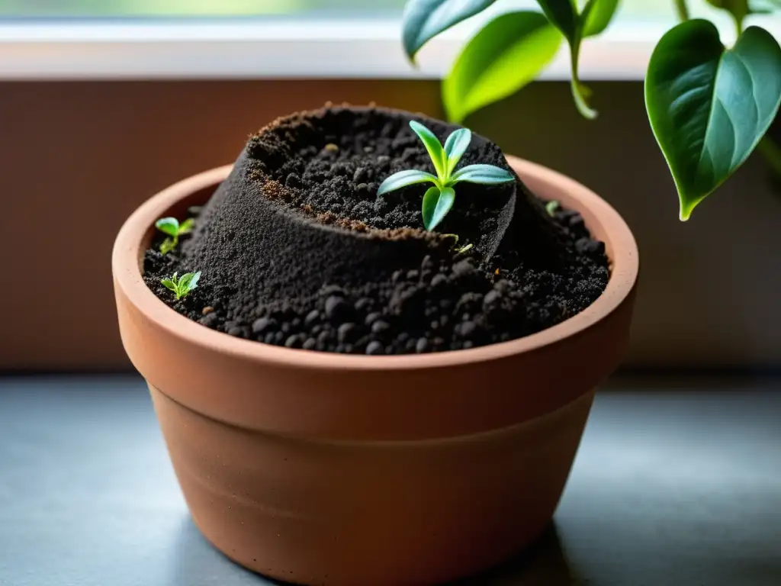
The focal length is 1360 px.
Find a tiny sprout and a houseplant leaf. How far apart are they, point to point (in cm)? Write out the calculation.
Tiny sprout: pixel (445, 173), depth ≈ 36.4 cm
Houseplant leaf: pixel (498, 61), depth ≈ 42.5 cm
Offset in the image plane ≈ 4.5 cm
Depth offset = 42.5 - 36.4 = 6.1 cm
Straight-line distance = sqrt(offset in the image plane^2 + depth offset^2) = sqrt(4.5^2 + 6.1^2) = 7.6 cm
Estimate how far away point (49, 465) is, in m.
0.432
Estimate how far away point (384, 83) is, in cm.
44.6
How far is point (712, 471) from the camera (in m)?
0.433
